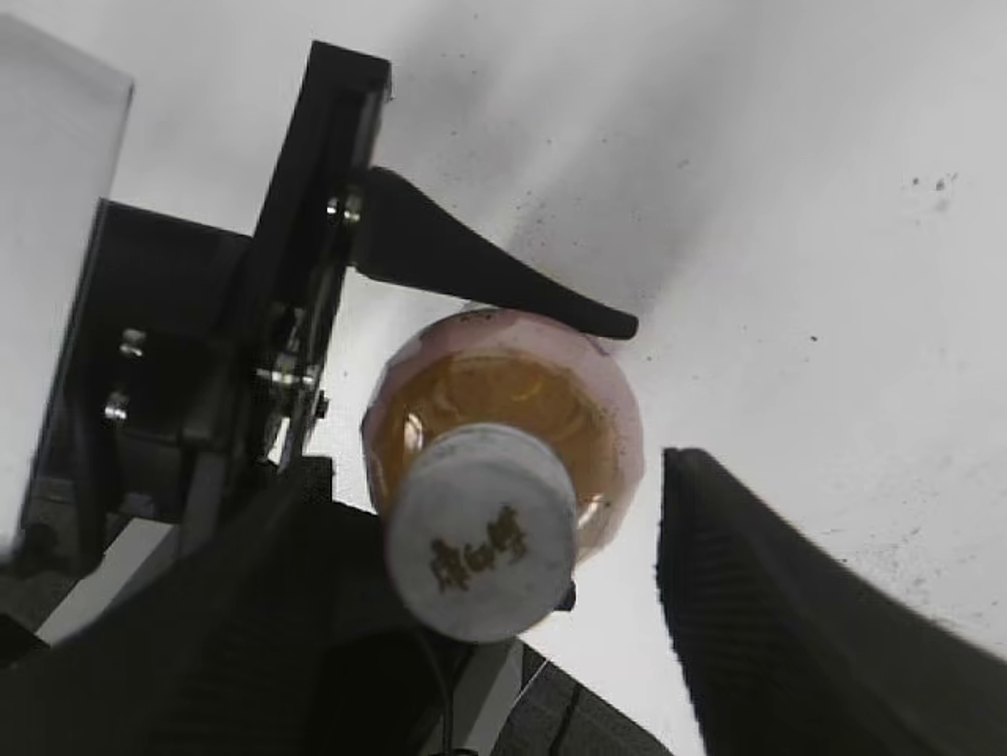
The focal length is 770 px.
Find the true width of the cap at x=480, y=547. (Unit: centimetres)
2.7 centimetres

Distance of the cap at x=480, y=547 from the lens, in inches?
4.4 inches

